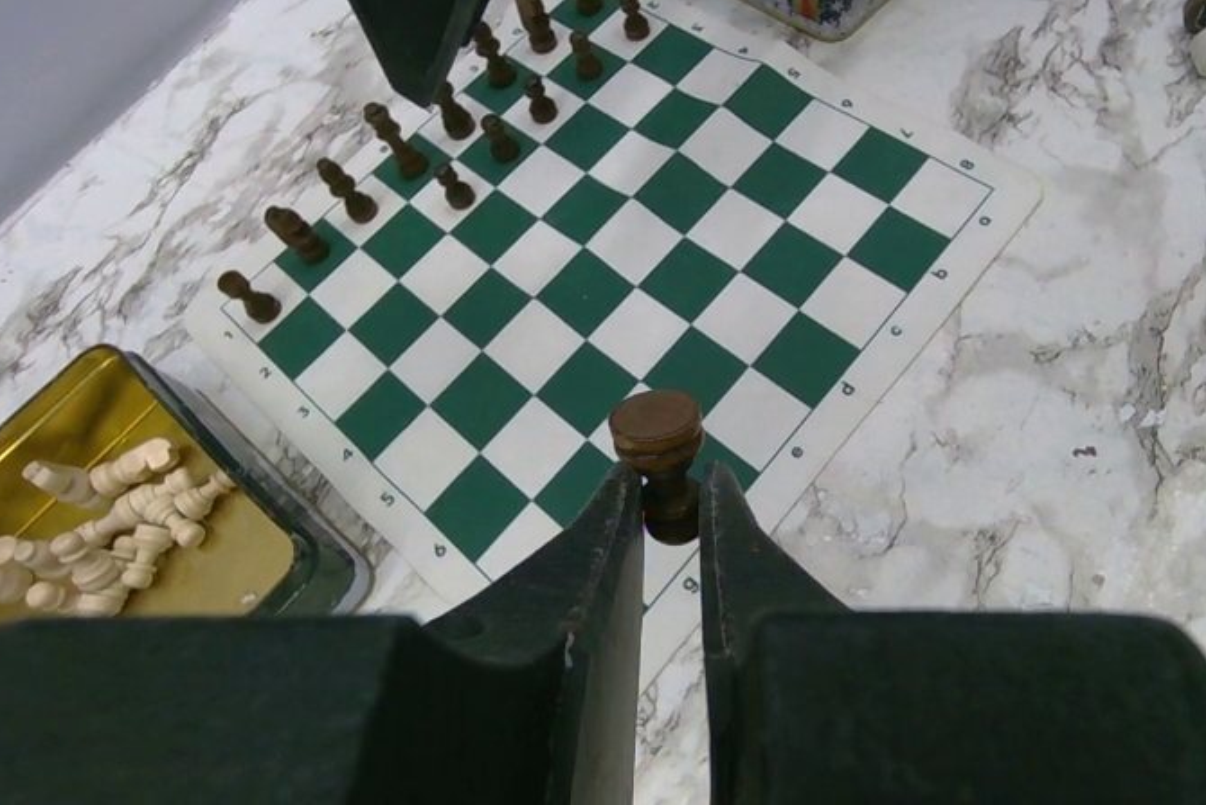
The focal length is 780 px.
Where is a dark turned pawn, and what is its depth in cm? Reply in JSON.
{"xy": [263, 308], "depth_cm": 41.4}
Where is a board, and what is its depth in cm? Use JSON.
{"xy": [735, 233], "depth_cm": 39.8}
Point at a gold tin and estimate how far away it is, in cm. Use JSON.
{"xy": [98, 418], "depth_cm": 38.5}
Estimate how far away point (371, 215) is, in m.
0.438
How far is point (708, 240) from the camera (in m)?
0.398
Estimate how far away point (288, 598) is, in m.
0.300
